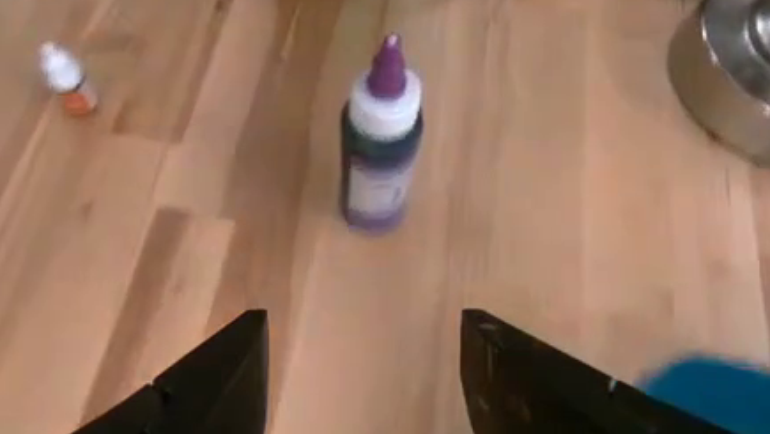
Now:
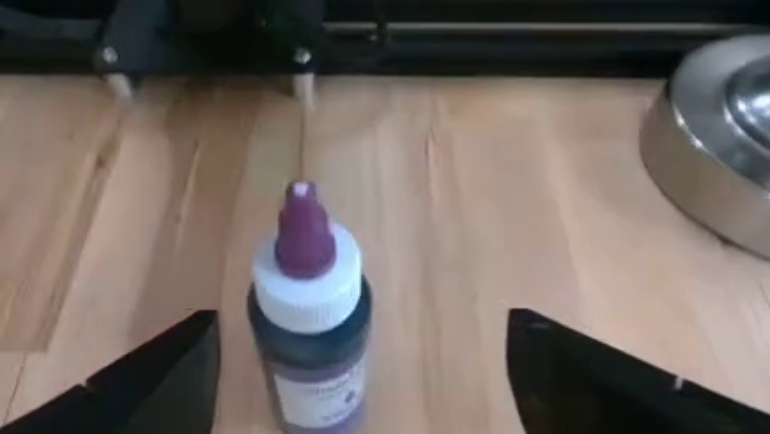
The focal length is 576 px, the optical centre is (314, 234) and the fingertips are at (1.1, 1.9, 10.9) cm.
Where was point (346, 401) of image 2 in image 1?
[393, 199]
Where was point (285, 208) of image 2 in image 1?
[379, 52]
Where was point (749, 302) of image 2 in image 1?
[713, 185]
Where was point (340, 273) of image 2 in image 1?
[407, 100]
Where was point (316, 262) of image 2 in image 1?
[394, 89]
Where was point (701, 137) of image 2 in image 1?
[718, 52]
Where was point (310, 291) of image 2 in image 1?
[386, 109]
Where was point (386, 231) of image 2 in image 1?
[442, 86]
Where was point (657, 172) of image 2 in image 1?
[675, 75]
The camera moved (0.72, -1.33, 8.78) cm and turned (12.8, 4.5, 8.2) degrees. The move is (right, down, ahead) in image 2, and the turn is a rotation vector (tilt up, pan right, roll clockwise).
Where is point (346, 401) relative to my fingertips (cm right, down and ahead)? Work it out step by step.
Same point in image 1: (393, 199)
Lens distortion: small
Without the rotation = (393, 199) rotated by (-12.8, -4.5, -8.2) degrees = (351, 320)
Disparity in y = 320 - 401 = -81 px
Pixels from centre = 320 - 234 = 86 px
Depth = (focal length * move down - pixels from centre * move ahead) / disparity = (576 * (-1.33) - 86 * 8.78) / (-81) = (-766.08 - 755.08) / (-81) = -1521.16 / (-81) = 18.8 cm
Right of the camera = (x - centre x) * depth / focal length = (346 - 314) * 18.8 / 576 = 1.0 cm
Down from the camera = (y - centre y) * depth / focal length = (401 - 234) * 18.8 / 576 = 5.5 cm
Offset = (right, down, depth) - fingertips = (1.0, 5.5, 18.8) - (1.1, 1.9, 10.9) = (-0.1, 3.6, 7.9) cm
Between the fingers? no
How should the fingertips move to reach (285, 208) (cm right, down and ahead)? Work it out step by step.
Same point in image 1: (379, 52)
Lens distortion: small
Without the rotation = (379, 52) rotated by (-12.8, -4.5, -8.2) degrees = (315, 183)
Disparity in x = 315 - 285 = 30 px
Pixels from centre = 315 - 314 = 1 px
Depth = (focal length * move right - pixels from centre * move ahead) / disparity = (576 * 0.72 - 1 * 8.78) / 30 = (414.72 - 8.78) / 30 = 405.94 / 30 = 13.5 cm
Right of the camera = (x - centre x) * depth / focal length = (285 - 314) * 13.5 / 576 = -0.7 cm
Down from the camera = (y - centre y) * depth / focal length = (208 - 234) * 13.5 / 576 = -0.6 cm
Offset = (right, down, depth) - fingertips = (-0.7, -0.6, 13.5) - (1.1, 1.9, 10.9) = (-1.8, -2.5, 2.6) cm
Between the fingers? no
